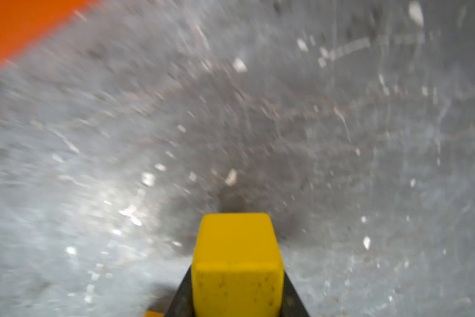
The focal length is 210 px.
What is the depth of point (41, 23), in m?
0.07
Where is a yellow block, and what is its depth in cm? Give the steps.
Position in the image: (237, 264)
Edges: (191, 278), (283, 278)
Size in the image = 283 − 191 = 92 px
True size ≈ 2.9 cm
Distance from the camera = focal length × true size ÷ size in the image = 210 × 2.9 ÷ 92 = 6.6 cm
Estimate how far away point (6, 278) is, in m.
0.10
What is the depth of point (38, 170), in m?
0.09
